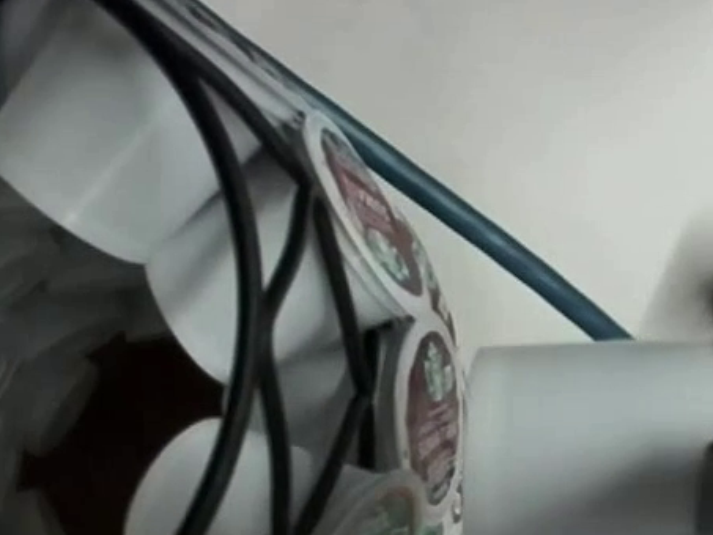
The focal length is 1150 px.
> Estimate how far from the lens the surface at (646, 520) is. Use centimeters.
17.2 cm
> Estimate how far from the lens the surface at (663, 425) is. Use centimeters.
17.2 cm
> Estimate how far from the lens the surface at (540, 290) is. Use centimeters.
31.9 cm
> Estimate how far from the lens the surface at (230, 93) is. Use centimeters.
21.8 cm
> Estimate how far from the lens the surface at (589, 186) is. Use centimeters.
46.9 cm
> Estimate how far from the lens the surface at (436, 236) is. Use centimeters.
47.4 cm
